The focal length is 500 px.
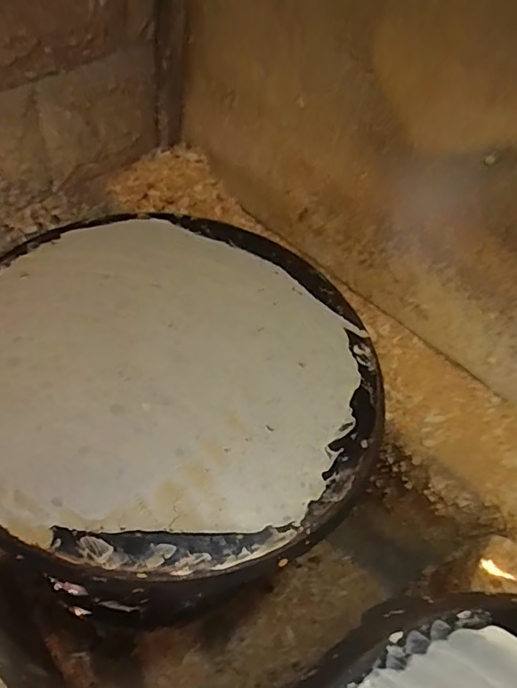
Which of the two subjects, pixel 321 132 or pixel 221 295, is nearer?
pixel 221 295

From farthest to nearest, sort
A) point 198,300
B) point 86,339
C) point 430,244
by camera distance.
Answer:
point 430,244, point 198,300, point 86,339

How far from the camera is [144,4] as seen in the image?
3.203 feet

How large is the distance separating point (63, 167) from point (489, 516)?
3.158 ft

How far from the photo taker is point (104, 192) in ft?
3.569

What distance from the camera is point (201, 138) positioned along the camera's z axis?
3.624 ft

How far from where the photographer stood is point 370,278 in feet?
3.218

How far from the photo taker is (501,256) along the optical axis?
0.815m

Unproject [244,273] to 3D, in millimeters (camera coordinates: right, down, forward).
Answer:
(-30, -101, 822)

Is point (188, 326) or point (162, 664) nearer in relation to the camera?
point (188, 326)

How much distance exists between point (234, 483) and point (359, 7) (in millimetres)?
673

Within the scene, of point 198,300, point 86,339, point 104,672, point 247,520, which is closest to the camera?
point 247,520

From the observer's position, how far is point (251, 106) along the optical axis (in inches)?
39.38

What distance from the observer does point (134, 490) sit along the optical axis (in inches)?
21.67

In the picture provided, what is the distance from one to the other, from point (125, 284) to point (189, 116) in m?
0.512

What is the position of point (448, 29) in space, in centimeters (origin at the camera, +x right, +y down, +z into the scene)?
(22.2, -37.3, 75.0)

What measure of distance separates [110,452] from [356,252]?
1.978ft

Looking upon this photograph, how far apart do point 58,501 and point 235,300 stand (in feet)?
1.297

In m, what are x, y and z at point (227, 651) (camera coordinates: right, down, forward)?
(-0.067, 0.679, 0.991)

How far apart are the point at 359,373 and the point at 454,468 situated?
9.15 inches

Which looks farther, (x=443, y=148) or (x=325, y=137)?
(x=325, y=137)

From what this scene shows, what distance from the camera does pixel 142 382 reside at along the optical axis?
0.641 metres

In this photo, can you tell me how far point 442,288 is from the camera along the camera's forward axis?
0.898 metres
